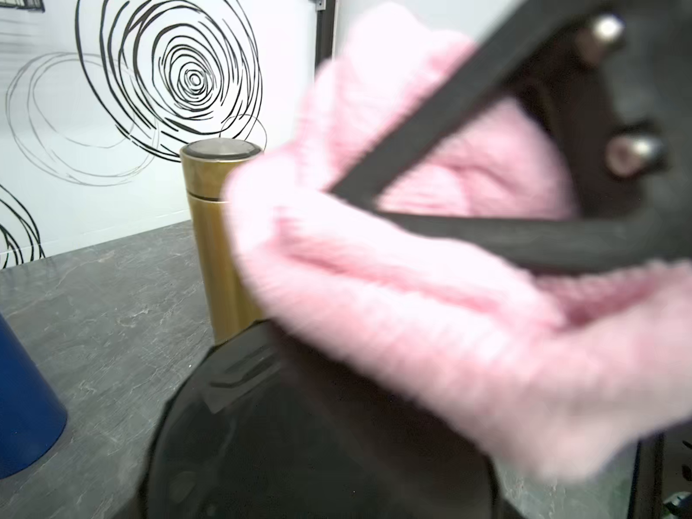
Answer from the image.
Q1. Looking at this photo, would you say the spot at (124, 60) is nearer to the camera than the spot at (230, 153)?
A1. No

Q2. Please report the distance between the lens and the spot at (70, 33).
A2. 39.6 cm

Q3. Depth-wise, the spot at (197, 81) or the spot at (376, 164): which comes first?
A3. The spot at (376, 164)

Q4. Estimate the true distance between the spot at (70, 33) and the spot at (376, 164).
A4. 60.4 cm

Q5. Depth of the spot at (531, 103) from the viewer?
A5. 7.0 cm

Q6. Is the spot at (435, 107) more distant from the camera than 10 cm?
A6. No

